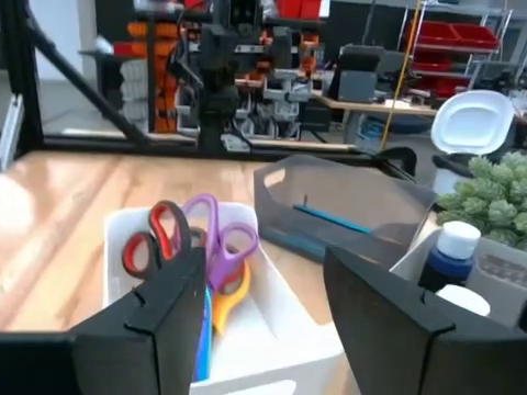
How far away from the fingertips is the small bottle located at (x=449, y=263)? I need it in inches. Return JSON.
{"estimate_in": 9.7}

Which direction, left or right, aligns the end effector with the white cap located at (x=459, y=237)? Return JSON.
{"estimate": "right"}

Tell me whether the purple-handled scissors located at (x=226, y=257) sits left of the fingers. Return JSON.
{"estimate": true}

